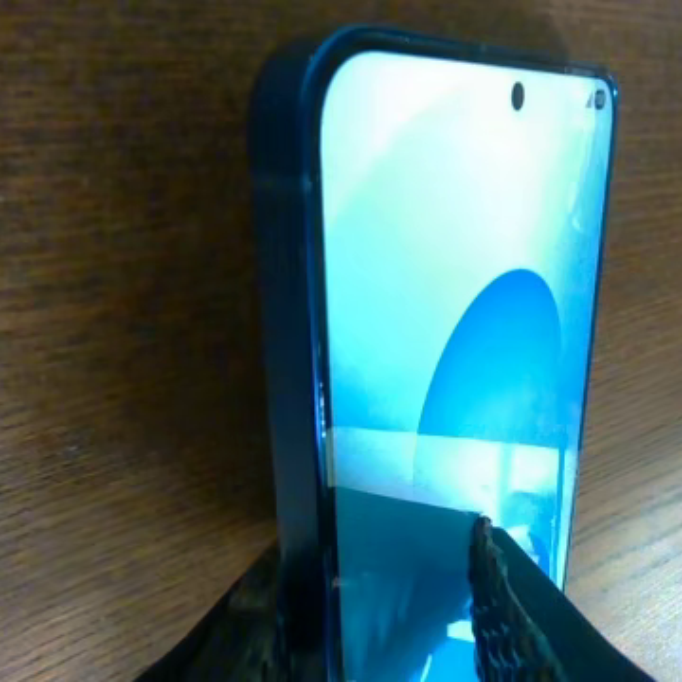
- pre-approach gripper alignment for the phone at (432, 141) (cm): right by 0, then up by 6
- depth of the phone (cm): 7
